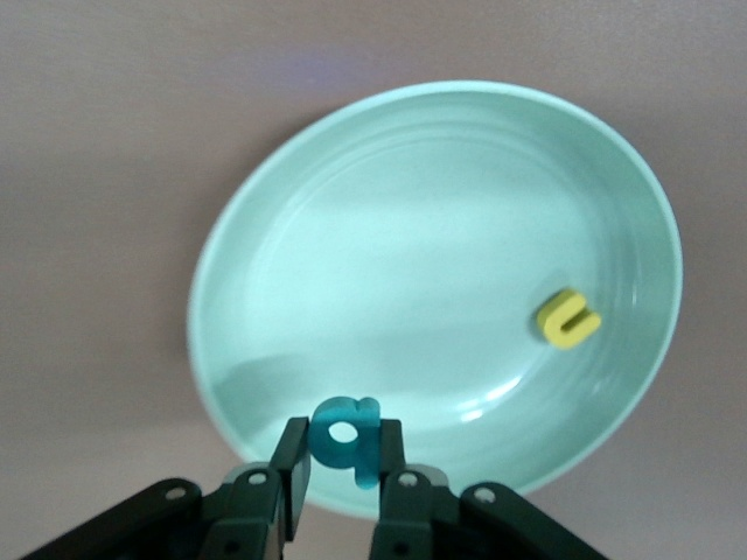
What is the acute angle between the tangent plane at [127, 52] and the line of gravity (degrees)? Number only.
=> 90
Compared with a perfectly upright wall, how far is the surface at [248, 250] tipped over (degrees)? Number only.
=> 43
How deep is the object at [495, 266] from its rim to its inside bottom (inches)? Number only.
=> 1
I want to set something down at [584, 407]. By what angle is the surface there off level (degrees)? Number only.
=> 37
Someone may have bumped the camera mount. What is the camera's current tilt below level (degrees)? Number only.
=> 66
